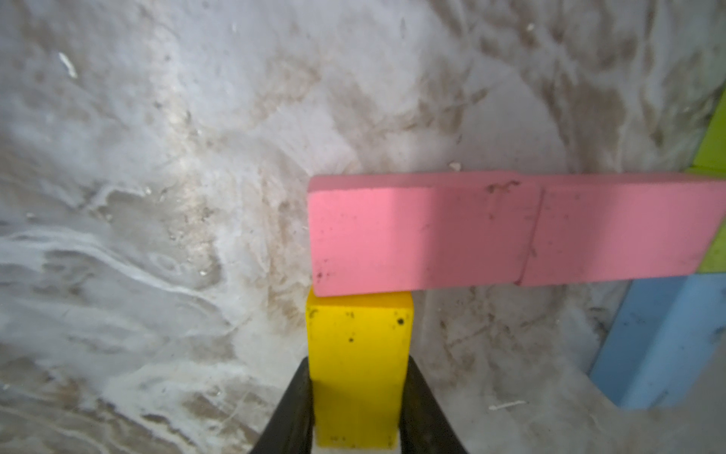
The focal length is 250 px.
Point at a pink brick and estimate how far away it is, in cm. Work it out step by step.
Pixel: (412, 230)
Edges: (310, 236), (532, 229)
Apparent size = √((532 − 310)² + (236 − 229)²) = 222 px
Actual size ≈ 6.0 cm
Depth = focal length × actual size ÷ apparent size = 250 × 6.0 ÷ 222 = 6.8 cm
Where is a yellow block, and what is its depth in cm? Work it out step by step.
Pixel: (359, 328)
Edges: (310, 368), (406, 370)
Apparent size = √((406 − 310)² + (370 − 368)²) = 96 px
Actual size ≈ 3.0 cm
Depth = focal length × actual size ÷ apparent size = 250 × 3.0 ÷ 96 = 7.8 cm
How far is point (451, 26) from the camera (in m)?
0.064
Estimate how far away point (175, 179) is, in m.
0.070
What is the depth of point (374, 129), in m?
0.071
